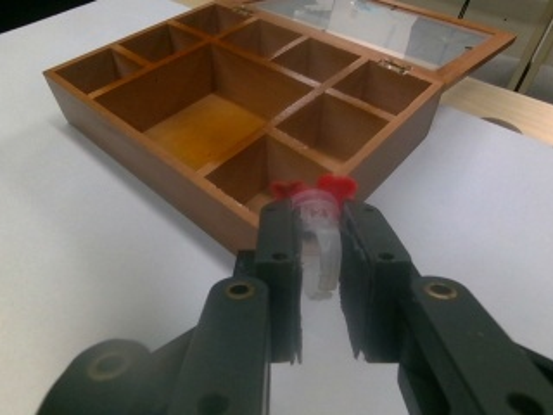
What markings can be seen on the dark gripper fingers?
Round, brass-coloured rings
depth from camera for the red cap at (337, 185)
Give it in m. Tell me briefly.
Estimated at 0.112 meters.
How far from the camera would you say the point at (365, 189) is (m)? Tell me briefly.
0.258 meters, roughly.
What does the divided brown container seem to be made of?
Wood
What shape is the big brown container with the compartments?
It is rectangular, with low straight sides.
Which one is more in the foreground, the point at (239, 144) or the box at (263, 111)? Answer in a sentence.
That would be the point at (239, 144).
